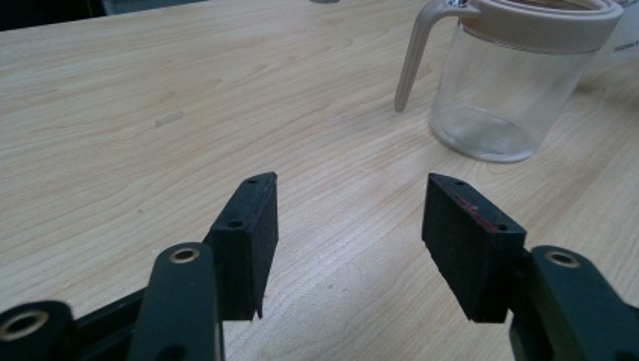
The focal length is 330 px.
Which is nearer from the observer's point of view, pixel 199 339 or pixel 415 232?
pixel 199 339

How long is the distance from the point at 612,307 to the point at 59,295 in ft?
0.73

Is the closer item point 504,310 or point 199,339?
point 199,339

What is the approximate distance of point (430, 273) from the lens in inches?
8.51

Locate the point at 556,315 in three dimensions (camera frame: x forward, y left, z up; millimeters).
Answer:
(54, -40, -23)

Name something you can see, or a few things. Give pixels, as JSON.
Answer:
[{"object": "jar", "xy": [514, 83]}]

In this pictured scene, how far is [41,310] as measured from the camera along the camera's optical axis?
5.7 centimetres

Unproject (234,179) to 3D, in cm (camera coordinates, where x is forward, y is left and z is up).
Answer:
(26.1, 6.8, 0.1)

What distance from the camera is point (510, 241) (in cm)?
7.0

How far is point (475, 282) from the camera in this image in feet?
0.25

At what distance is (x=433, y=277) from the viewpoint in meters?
0.21

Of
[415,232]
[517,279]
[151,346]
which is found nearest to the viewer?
[151,346]

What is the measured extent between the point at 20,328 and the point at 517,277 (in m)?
0.09

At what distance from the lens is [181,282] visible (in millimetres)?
62

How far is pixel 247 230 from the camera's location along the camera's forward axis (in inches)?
2.97

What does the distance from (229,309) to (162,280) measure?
2.3 cm

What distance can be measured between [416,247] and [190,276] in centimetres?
19.2

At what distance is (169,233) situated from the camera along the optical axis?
0.687 feet
